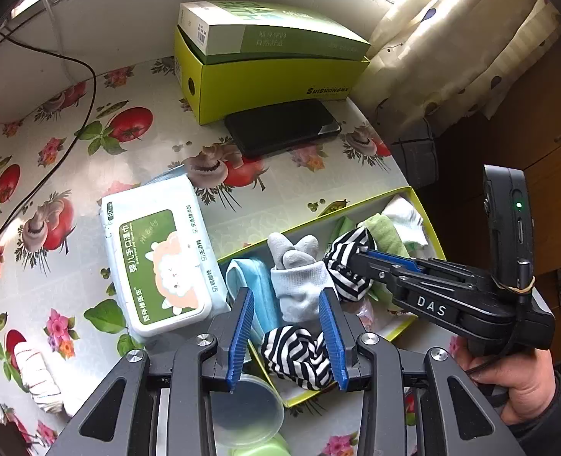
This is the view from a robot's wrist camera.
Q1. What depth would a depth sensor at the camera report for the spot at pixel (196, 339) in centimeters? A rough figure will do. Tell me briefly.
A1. Close to 8 centimeters.

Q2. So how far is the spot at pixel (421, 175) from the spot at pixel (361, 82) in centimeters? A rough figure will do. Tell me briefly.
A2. My estimate is 42 centimeters.

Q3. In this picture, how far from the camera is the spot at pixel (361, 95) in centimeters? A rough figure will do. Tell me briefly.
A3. About 38 centimeters.

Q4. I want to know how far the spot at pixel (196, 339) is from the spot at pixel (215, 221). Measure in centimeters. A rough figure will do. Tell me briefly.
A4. That's roughly 18 centimeters.

